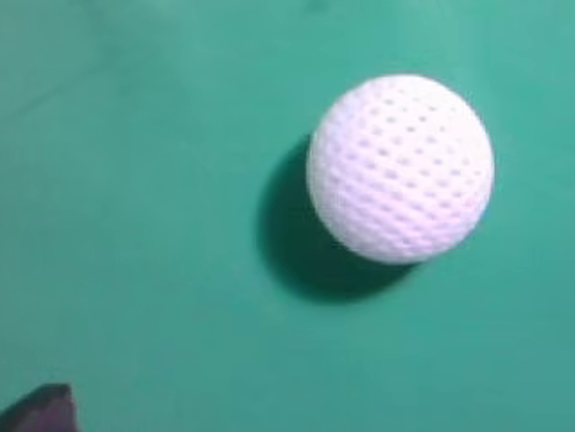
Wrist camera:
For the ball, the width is 3.8 centimetres.
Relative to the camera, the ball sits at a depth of 17.1 centimetres.
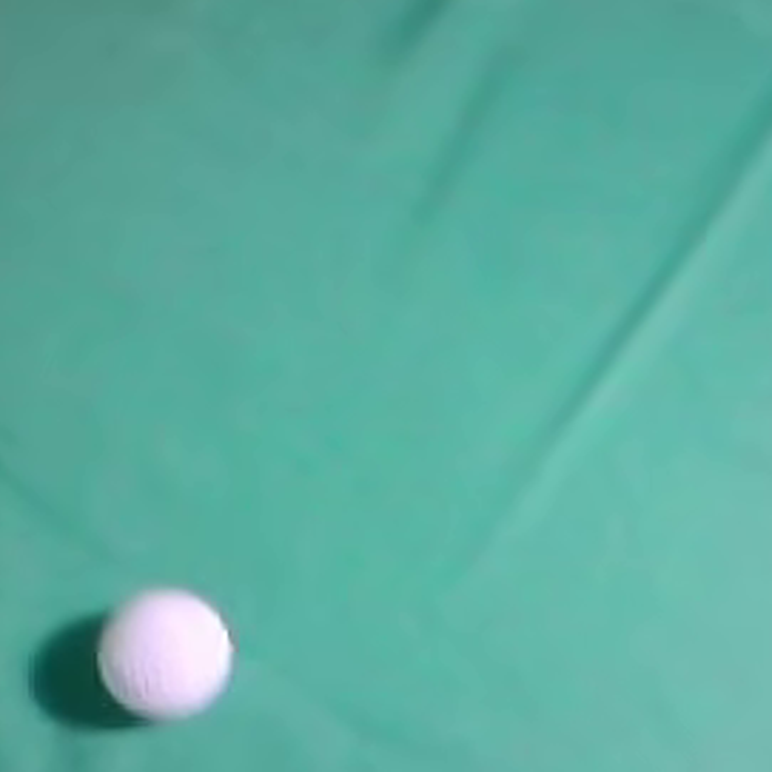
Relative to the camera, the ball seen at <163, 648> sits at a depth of 41.9 centimetres.
